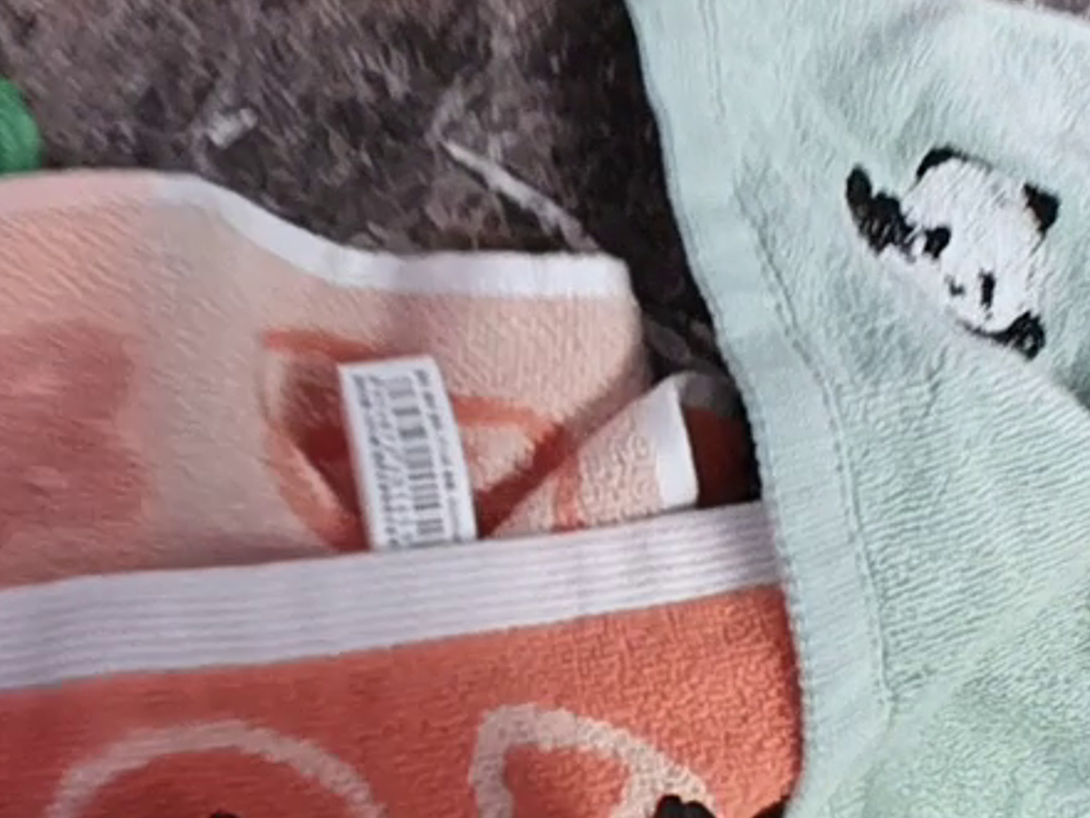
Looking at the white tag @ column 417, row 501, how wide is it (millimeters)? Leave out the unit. 16
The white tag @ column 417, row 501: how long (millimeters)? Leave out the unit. 29
